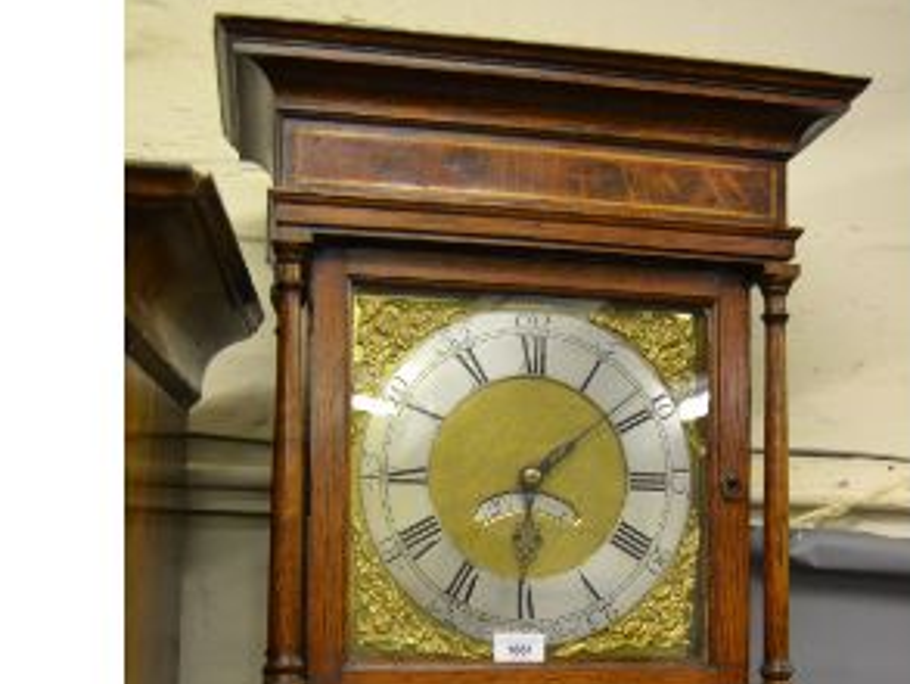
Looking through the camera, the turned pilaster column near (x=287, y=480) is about 1.38 meters away.
